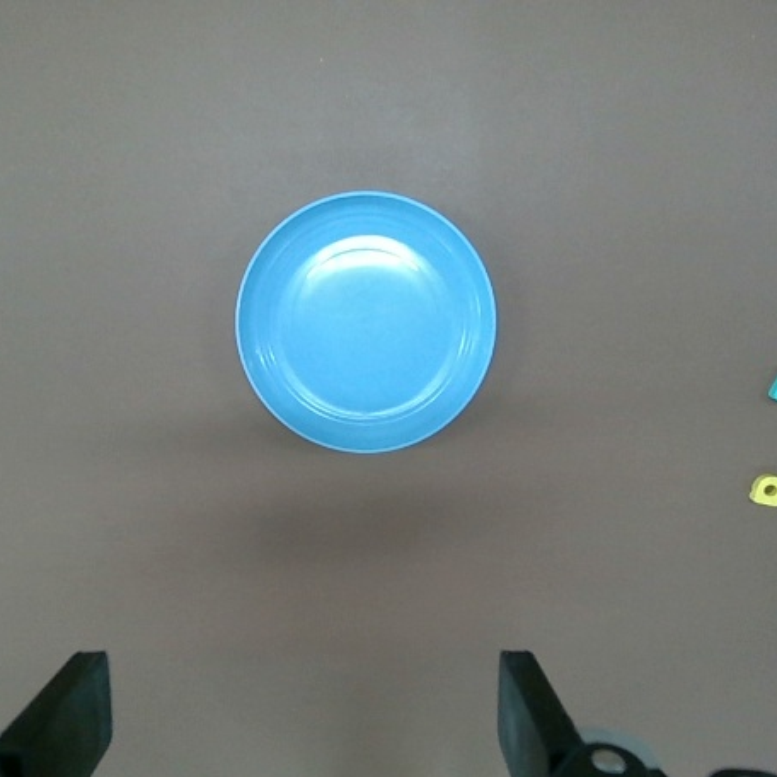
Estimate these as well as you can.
Q1. Within 0.05 metres, is the end effector aimed at the blue plate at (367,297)?
A1. nope

Q2. How deep is the blue plate relative to the fingertips, in the gripper's pointing direction?
A2. 0.363 metres

